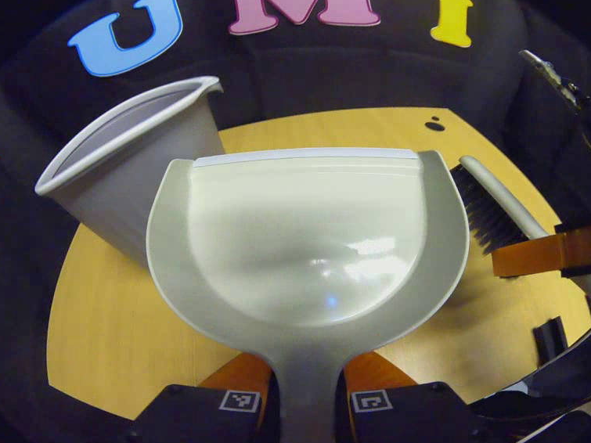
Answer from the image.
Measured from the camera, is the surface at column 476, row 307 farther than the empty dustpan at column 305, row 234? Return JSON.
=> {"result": true}
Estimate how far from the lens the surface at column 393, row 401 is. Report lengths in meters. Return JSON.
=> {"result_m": 0.066}
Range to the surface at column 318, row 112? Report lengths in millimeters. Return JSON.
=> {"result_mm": 644}
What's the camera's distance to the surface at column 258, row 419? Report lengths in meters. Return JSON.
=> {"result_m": 0.061}
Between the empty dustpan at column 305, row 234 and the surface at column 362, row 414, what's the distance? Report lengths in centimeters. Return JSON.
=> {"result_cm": 12.8}
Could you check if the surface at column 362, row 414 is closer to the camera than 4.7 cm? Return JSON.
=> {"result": false}
